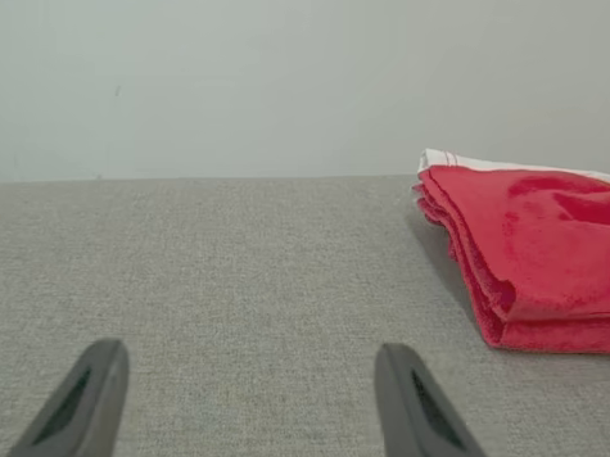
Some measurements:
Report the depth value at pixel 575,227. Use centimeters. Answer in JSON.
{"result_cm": 29.5}
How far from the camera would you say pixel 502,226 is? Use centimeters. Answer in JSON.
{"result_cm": 29.7}
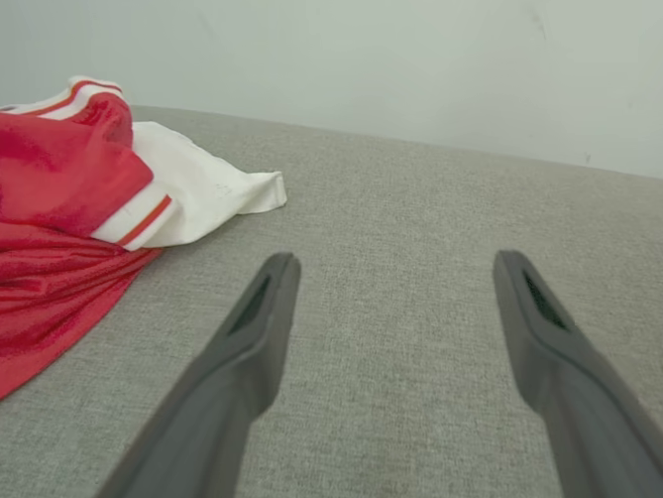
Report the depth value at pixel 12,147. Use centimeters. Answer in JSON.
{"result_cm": 24.4}
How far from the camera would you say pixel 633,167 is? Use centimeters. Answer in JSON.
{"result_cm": 65.3}
